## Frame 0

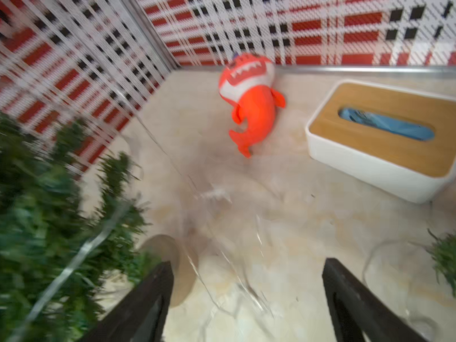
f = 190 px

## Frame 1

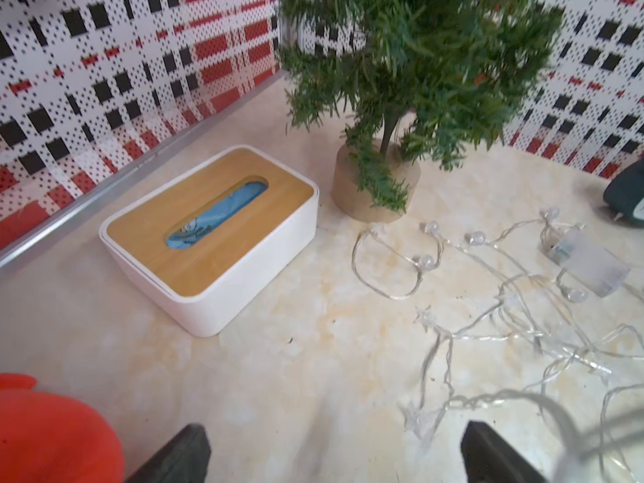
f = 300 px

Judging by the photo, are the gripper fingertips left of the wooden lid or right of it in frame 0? left
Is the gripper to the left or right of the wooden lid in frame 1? right
